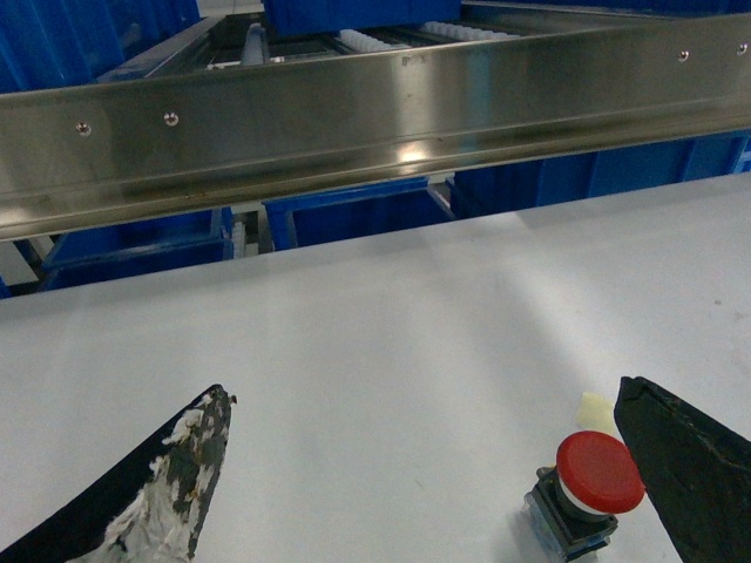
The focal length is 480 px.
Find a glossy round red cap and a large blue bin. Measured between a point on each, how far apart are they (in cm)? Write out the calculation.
Glossy round red cap: at (599, 469), depth ≈ 20.6 cm
Large blue bin: at (296, 214), depth ≈ 101.2 cm
Gap across the image ≈ 37.5 cm
Depth gap = 101.2 - 20.6 = 80.6 cm
Distance = sqrt(gap across the image^2 + depth gap^2) = sqrt(37.5^2 + 80.6^2) = 88.9 cm
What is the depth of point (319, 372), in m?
0.344
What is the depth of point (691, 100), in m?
0.417
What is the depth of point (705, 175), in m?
0.812
